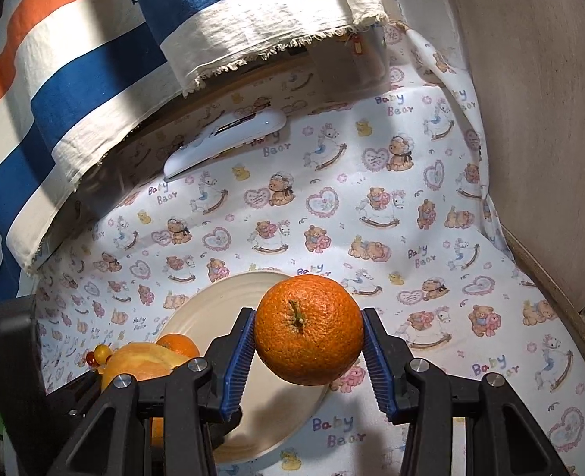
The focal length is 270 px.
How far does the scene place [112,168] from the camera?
0.934 feet

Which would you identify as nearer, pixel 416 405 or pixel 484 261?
pixel 416 405

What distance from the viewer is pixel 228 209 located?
0.28 metres

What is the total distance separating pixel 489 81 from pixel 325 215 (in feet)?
0.76

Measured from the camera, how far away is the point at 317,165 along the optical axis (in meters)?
0.26

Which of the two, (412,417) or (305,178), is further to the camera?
(305,178)

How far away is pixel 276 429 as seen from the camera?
15.6 cm

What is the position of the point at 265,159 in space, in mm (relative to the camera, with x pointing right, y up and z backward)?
(-27, 77, -253)

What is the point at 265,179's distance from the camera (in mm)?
265

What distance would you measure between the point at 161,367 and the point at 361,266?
0.737 ft

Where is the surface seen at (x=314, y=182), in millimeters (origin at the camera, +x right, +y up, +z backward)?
(23, 58, -274)

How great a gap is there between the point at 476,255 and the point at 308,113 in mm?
235

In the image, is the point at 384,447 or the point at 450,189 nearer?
the point at 384,447

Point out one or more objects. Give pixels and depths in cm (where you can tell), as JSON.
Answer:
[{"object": "mango", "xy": [140, 364], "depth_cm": 12.2}, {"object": "striped towel", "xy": [93, 62]}]

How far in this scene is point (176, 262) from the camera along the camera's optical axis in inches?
12.59

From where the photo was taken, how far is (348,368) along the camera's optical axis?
98 millimetres

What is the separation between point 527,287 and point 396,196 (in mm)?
164

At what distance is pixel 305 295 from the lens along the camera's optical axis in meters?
0.10
